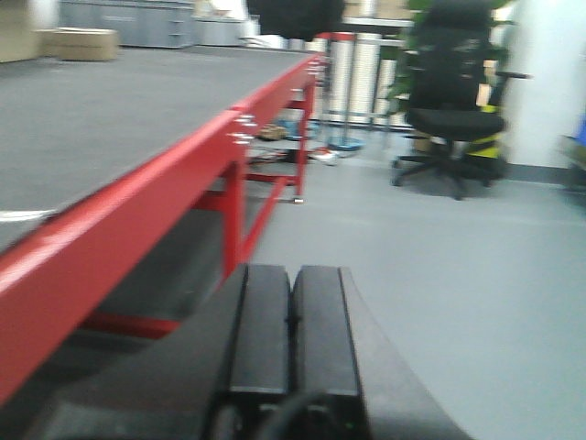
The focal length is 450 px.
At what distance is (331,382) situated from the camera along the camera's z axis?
0.08 m

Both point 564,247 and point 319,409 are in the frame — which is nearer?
point 319,409

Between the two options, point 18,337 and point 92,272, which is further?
point 92,272

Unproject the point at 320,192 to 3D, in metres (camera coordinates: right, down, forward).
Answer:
(0.230, -0.026, 2.713)

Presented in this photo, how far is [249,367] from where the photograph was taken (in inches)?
3.37

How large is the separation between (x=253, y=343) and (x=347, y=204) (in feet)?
8.18

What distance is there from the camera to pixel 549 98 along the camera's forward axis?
289.8 cm

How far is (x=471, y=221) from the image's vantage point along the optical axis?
2.42 meters

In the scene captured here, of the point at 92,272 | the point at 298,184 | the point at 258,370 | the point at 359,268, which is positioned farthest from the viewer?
the point at 298,184

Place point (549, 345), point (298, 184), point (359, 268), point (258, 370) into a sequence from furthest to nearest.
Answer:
point (298, 184), point (359, 268), point (549, 345), point (258, 370)

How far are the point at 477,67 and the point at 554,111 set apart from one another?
557mm

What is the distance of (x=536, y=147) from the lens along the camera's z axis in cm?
301.6

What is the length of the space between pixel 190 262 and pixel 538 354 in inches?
51.57

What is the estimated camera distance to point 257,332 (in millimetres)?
95

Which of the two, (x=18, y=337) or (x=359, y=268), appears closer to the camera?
(x=18, y=337)

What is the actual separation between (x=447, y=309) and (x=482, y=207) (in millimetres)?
1152

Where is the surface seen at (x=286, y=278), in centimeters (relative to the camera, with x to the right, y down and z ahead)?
(0.1, 2.2, 11.9)

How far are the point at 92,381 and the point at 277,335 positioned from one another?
0.120 ft

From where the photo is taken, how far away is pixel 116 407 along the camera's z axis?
6.4cm

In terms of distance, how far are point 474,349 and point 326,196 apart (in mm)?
1353

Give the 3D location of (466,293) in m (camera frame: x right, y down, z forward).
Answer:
(0.715, 0.377, 1.760)

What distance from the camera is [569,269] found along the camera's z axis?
77.88 inches

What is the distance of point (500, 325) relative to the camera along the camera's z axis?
1587 mm
